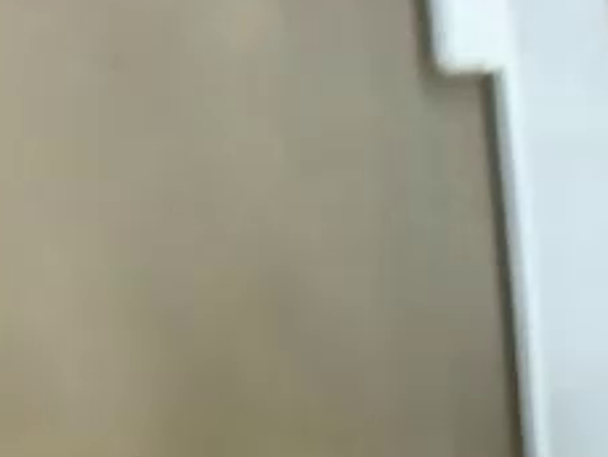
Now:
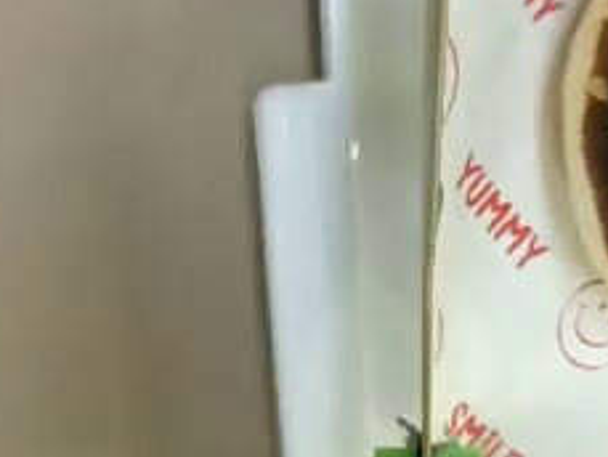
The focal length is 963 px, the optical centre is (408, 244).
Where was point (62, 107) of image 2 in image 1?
out of view
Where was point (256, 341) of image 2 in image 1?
out of view
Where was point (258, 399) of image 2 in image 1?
out of view
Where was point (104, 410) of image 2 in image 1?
out of view
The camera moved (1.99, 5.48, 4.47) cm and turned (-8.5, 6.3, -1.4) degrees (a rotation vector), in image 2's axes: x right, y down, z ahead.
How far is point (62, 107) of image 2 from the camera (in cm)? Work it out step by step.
In image 1: out of view, so can't triangulate
Depth by eye ≈ 19.9 cm
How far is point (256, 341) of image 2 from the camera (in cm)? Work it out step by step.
In image 1: out of view, so can't triangulate
Depth by eye ≈ 22.1 cm
